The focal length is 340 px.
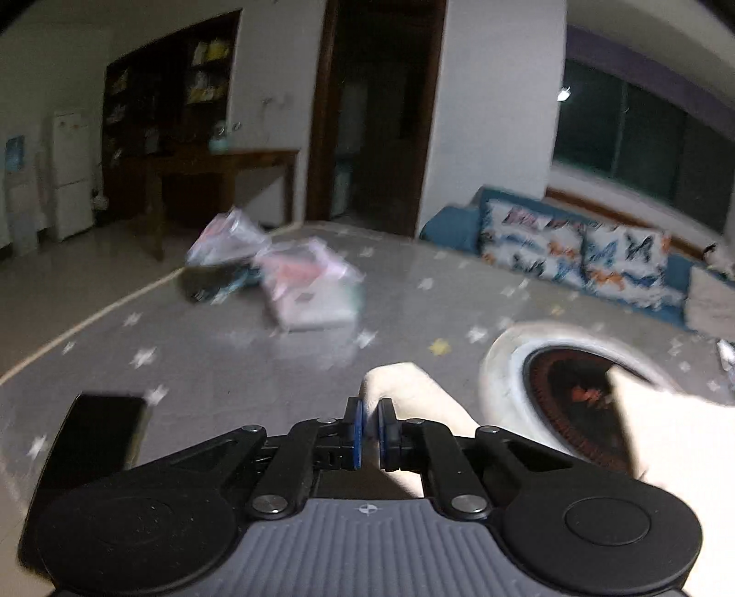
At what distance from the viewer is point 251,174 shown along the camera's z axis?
7.916 feet

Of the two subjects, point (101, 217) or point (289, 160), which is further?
point (101, 217)

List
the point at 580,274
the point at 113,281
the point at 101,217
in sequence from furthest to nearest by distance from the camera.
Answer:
the point at 101,217 > the point at 113,281 > the point at 580,274

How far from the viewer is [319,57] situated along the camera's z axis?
1.871 m

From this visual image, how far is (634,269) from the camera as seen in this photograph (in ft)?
5.082

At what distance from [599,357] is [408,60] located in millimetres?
3042

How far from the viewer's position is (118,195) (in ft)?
9.772

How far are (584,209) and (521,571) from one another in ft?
8.241

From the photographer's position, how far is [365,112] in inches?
129.24

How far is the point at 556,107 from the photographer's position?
156.1cm

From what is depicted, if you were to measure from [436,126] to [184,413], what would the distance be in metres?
2.191

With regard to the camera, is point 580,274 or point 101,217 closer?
point 580,274

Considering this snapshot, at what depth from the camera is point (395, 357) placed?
1.072 feet

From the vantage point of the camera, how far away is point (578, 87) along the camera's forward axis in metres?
1.867

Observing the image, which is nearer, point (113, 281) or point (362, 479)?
point (362, 479)

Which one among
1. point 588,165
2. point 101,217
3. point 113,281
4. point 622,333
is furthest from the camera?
point 101,217

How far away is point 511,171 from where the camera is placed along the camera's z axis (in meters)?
1.854

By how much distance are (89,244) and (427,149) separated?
10.710 ft

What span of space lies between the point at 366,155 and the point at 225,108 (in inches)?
65.01

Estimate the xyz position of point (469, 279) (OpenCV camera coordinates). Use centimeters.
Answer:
(16.1, -7.0, 53.2)

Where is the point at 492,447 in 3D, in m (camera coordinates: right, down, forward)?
(0.033, 0.033, 0.083)

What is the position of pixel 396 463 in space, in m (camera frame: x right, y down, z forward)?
(0.008, 0.044, 0.101)

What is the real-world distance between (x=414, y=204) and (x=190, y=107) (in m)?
2.328
